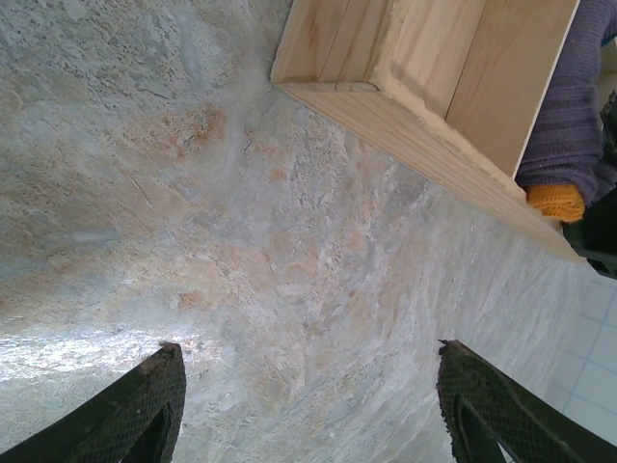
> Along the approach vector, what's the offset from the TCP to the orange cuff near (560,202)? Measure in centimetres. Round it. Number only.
11
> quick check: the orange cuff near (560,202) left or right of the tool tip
right
